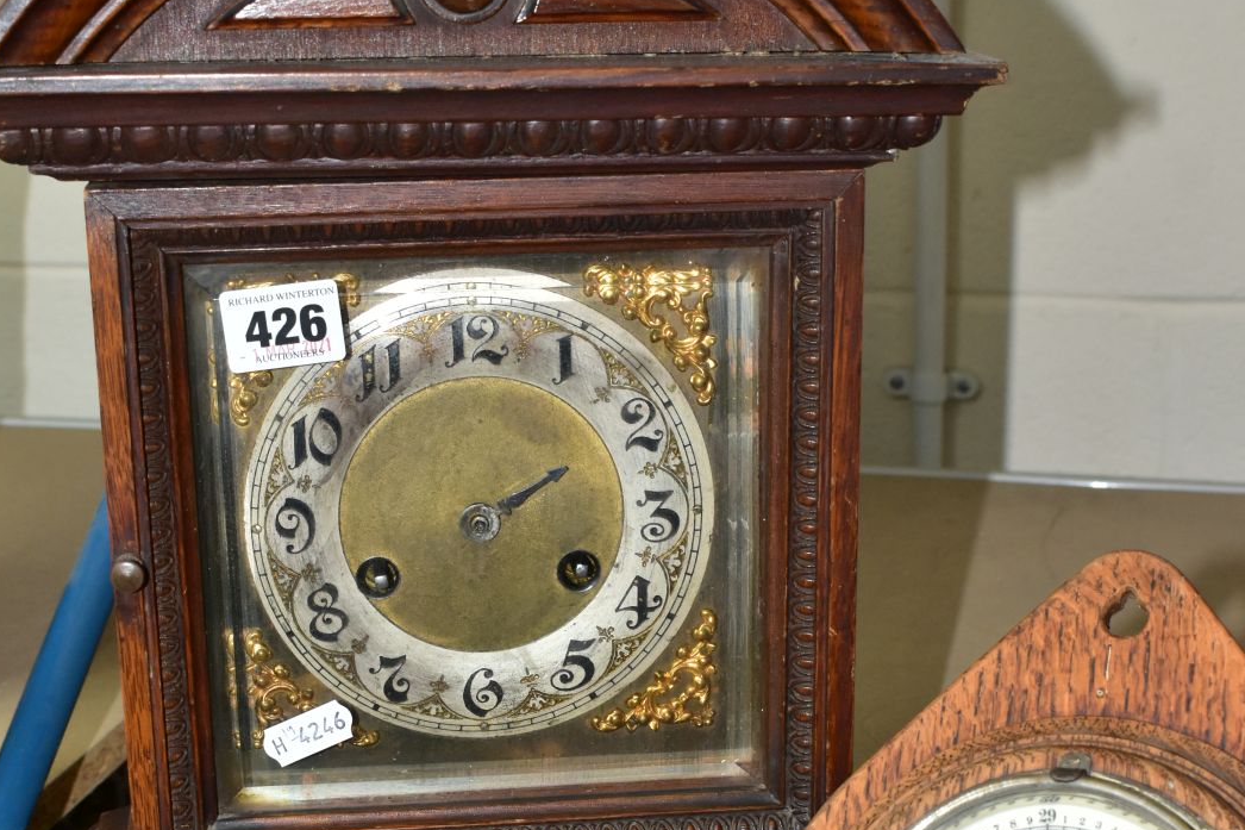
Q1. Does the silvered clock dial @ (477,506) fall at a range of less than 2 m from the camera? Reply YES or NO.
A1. YES

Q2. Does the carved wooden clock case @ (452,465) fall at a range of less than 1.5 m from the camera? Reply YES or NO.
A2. YES

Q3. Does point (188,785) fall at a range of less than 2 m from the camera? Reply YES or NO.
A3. YES

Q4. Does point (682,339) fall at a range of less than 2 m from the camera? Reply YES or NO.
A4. YES

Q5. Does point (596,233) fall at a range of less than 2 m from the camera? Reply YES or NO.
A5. YES

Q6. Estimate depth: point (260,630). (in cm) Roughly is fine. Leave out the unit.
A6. 88

